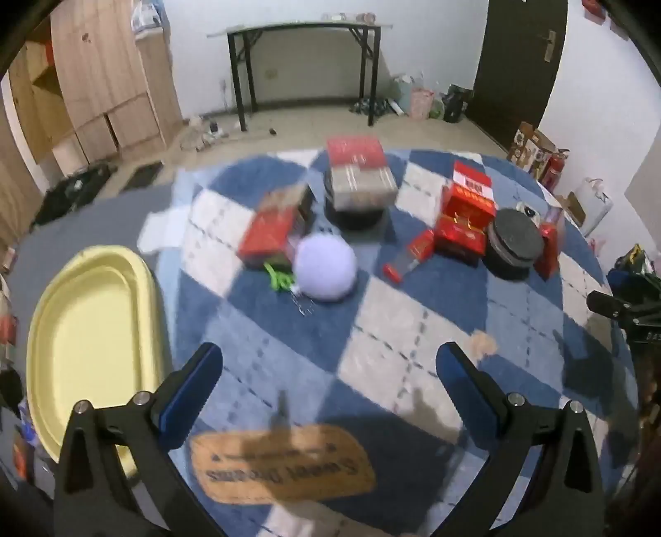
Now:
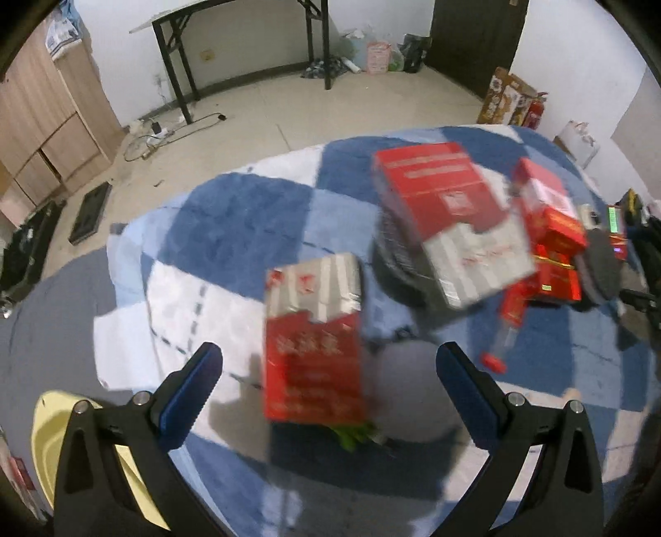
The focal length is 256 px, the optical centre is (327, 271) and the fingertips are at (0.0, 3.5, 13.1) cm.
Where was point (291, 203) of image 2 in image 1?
[292, 172]
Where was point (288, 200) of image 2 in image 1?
[291, 171]
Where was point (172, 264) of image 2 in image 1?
[214, 190]
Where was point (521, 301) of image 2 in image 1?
[426, 242]
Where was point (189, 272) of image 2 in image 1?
[222, 195]
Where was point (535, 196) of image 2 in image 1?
[452, 179]
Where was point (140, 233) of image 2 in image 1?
[199, 174]
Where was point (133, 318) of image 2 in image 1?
[178, 213]
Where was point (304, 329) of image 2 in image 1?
[272, 213]
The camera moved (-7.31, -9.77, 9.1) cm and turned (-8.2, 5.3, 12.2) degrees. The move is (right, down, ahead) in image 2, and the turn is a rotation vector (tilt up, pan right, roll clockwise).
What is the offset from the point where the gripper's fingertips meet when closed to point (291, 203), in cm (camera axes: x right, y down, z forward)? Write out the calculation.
In image 1: (292, 172)
Lens distortion: too large to triangulate
Depth ~ 18.2 cm
Right of the camera ~ -2.7 cm
Down from the camera ~ -5.0 cm
Offset = (right, down, depth) - fingertips = (-2.7, -5.0, 18.2) - (0.0, 3.5, 13.1) = (-2.7, -8.5, 5.1) cm
Between the fingers? no
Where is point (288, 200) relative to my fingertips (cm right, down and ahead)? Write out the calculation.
In image 1: (291, 171)
Lens distortion: too large to triangulate
Depth ~ 18.4 cm
Right of the camera ~ -3.0 cm
Down from the camera ~ -5.3 cm
Offset = (right, down, depth) - fingertips = (-3.0, -5.3, 18.4) - (0.0, 3.5, 13.1) = (-3.0, -8.8, 5.3) cm
Between the fingers? no
